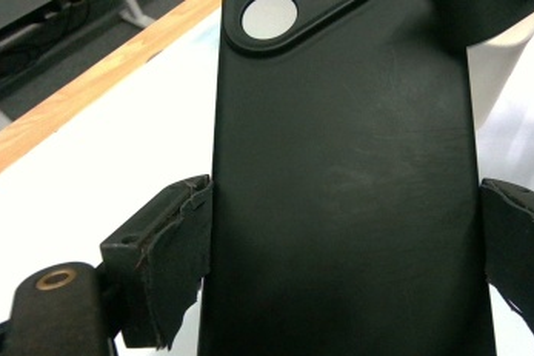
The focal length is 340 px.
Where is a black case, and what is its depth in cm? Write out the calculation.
Position in the image: (347, 281)
Opposite edges: (216, 184), (476, 184)
Apparent size = 476 - 216 = 260 px
Physical size ≈ 7.6 cm
Distance from the camera = focal length × physical size / apparent size = 340 × 7.6 / 260 = 9.9 cm
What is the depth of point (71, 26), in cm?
168.9
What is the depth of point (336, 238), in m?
0.095
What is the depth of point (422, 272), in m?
0.091
